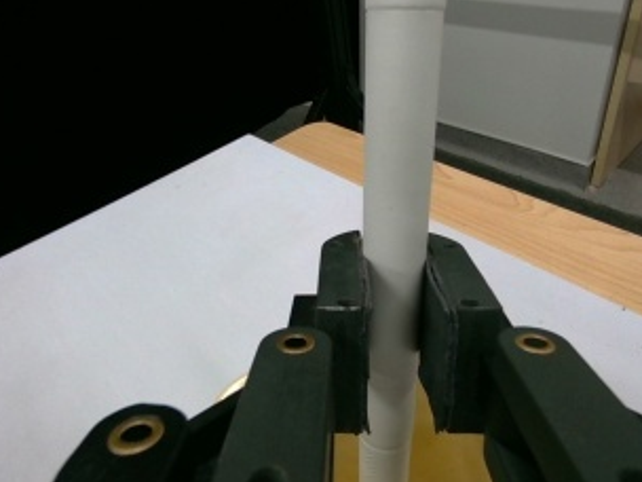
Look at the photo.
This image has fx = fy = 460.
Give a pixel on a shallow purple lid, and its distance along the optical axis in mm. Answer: I'd need a view that shows the shallow purple lid, and this one doesn't.
Give a pixel on a white stick, and its distance along the optical axis in mm. Answer: <400, 178>, 83 millimetres
